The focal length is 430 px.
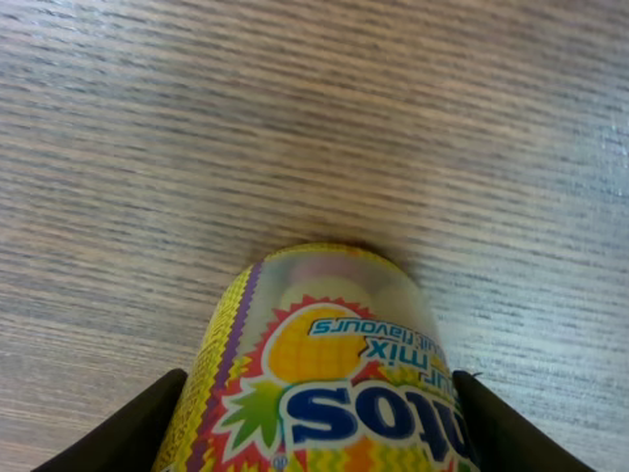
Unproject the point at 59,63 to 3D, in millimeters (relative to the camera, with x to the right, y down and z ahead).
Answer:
(-53, -36, 88)

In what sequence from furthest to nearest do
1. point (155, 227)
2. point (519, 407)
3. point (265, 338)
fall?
1. point (519, 407)
2. point (155, 227)
3. point (265, 338)

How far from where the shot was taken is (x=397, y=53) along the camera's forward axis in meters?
0.084

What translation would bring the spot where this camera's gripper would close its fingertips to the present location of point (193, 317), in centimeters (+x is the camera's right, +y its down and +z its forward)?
(-3.5, -1.2, 2.4)

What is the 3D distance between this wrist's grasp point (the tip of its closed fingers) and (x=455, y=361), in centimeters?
4.8

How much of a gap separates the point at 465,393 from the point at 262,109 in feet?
0.231

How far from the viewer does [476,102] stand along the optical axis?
3.44 inches

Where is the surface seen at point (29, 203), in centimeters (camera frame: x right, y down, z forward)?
(-7.0, -0.8, 10.4)

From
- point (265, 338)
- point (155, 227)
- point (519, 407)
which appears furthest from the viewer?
point (519, 407)

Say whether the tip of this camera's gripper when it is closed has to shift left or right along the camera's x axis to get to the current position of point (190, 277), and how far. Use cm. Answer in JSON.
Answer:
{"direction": "left", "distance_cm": 3.4}

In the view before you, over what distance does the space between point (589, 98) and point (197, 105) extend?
3.22 inches

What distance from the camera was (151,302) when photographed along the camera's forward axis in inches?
4.62

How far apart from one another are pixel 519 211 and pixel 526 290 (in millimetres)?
23

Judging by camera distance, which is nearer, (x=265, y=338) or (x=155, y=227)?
(x=265, y=338)

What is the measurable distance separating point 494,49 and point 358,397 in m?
0.070

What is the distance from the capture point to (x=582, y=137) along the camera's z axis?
9.0cm

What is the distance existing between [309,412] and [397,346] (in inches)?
0.87

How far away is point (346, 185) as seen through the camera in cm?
9.7

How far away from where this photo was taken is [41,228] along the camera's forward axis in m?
0.108

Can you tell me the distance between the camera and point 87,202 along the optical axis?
0.103 m

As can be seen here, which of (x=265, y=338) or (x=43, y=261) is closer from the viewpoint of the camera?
(x=265, y=338)

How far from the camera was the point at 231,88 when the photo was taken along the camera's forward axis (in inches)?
3.49

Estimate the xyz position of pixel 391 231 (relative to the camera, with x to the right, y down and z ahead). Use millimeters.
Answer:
(19, -1, 103)

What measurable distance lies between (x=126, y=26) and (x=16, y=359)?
0.355 ft

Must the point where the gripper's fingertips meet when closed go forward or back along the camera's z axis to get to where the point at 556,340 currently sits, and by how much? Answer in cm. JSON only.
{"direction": "forward", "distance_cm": 2.2}

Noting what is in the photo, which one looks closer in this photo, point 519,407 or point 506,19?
point 506,19

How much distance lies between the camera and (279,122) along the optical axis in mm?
91
